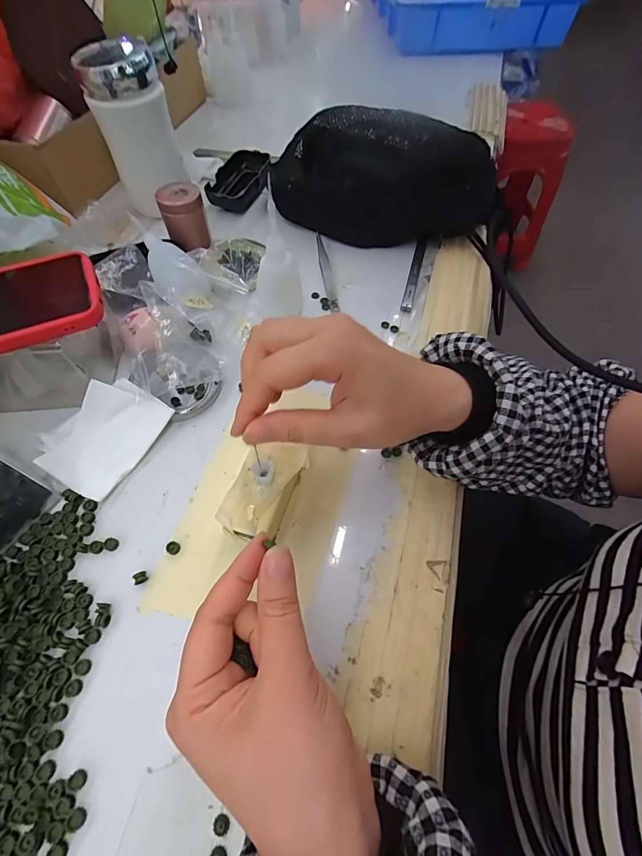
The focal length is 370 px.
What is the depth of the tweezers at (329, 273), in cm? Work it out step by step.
Opposite edges: (318, 234), (335, 313)
Actual size across the view: about 8.9 cm
Size in the image = sqrt((335 - 318)^2 + (313 - 234)^2) = 81 px
Distance = focal length * actual size / size in the image = 370 * 8.9 / 81 = 40.7 cm
